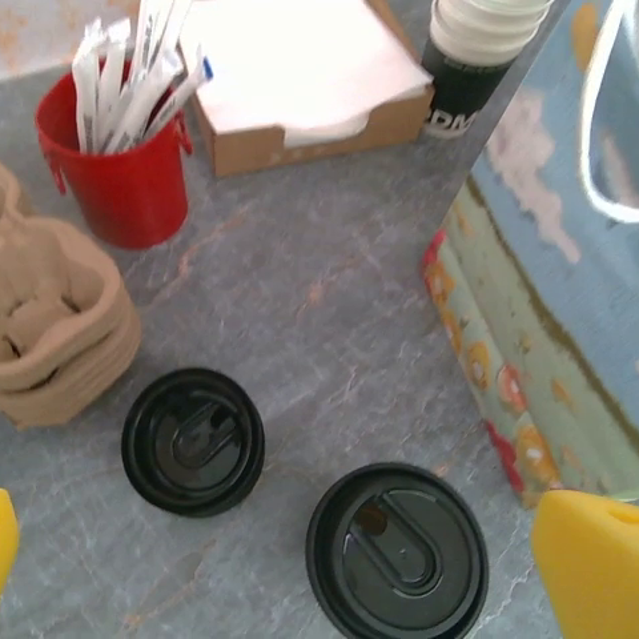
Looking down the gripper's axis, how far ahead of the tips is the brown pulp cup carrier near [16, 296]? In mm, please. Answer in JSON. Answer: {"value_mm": 246}
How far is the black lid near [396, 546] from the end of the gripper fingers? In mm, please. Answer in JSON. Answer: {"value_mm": 182}
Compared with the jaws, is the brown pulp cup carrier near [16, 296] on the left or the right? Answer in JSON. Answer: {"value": "left"}
